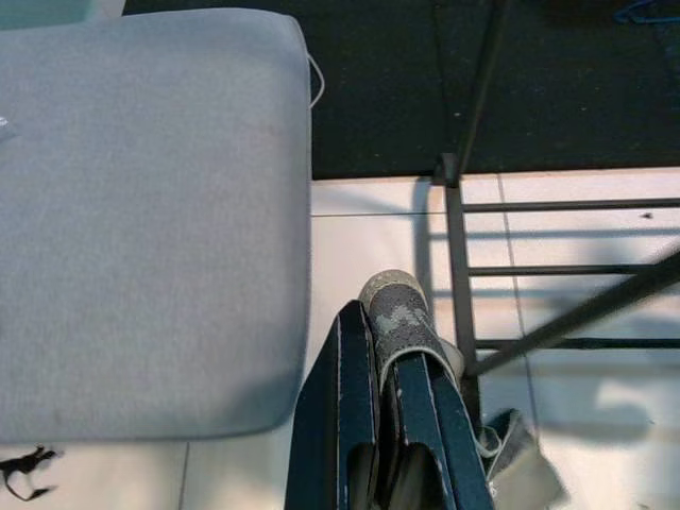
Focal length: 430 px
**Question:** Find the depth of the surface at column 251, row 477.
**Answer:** Roughly 668 millimetres.

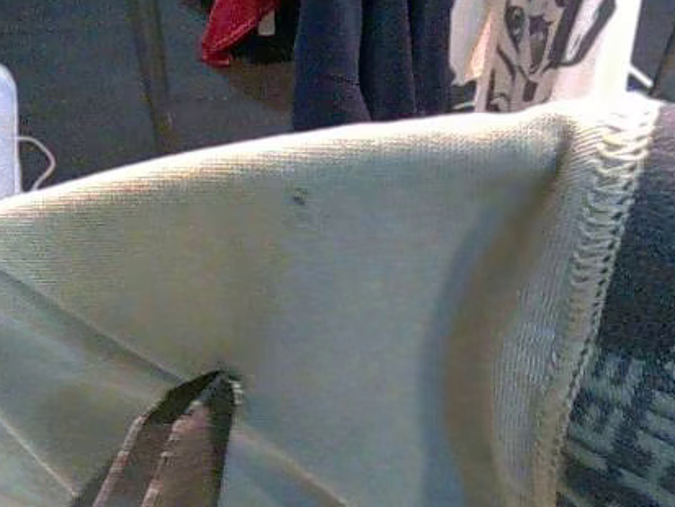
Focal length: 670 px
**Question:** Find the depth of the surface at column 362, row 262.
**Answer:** Roughly 89 millimetres.

